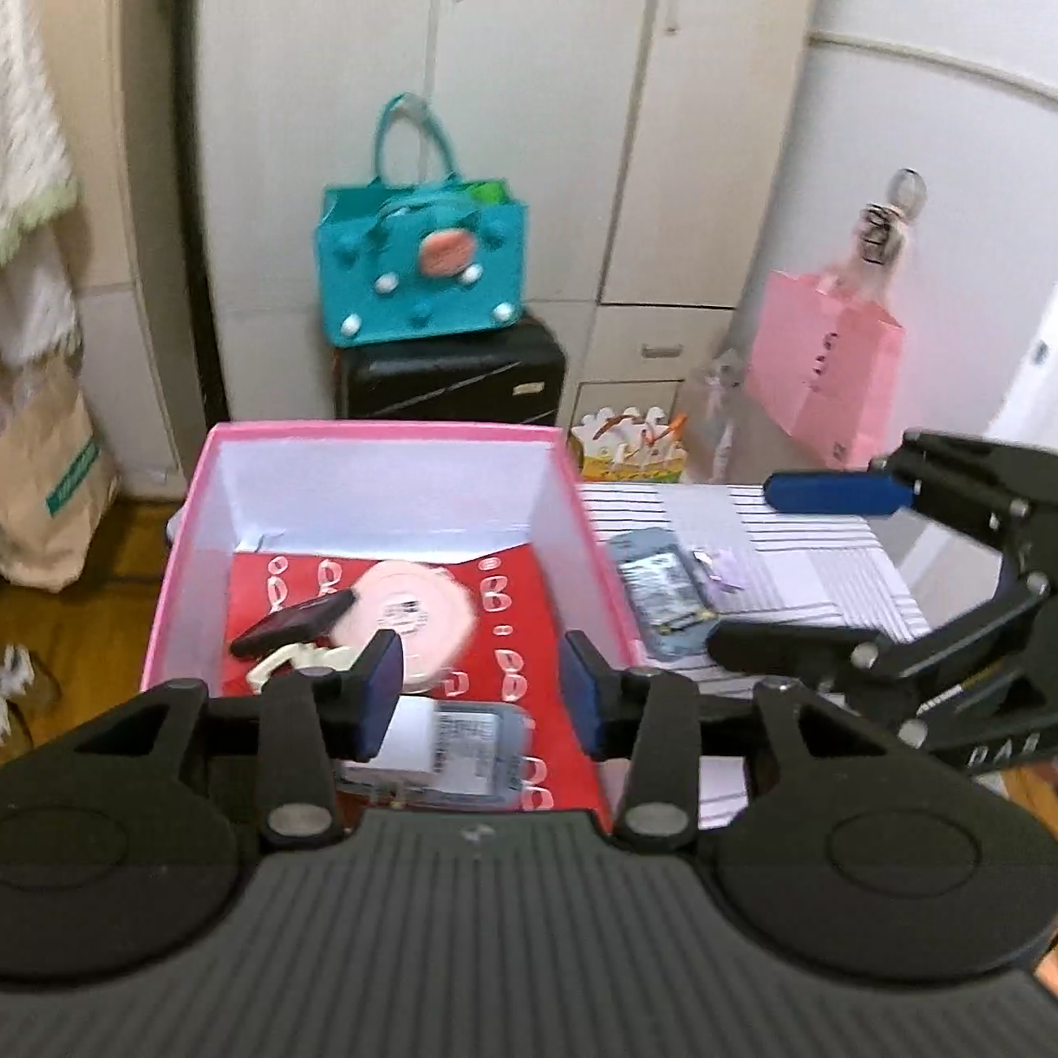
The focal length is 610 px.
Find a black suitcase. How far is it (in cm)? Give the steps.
Position in the image: (451, 382)
Edges: (334, 363), (565, 370)
Apparent size = √((565 − 334)² + (370 − 363)²) = 231 px
True size ≈ 35.8 cm
Depth = focal length × true size ÷ apparent size = 610 × 35.8 ÷ 231 = 94.5 cm
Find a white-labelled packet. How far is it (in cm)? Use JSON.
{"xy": [459, 745], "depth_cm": 28.7}
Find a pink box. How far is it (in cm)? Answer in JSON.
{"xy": [378, 430], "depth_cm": 34.1}
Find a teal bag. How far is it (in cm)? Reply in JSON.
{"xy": [422, 261], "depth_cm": 76.7}
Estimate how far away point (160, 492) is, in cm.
129.3
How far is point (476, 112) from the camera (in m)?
0.811
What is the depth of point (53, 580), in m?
0.895
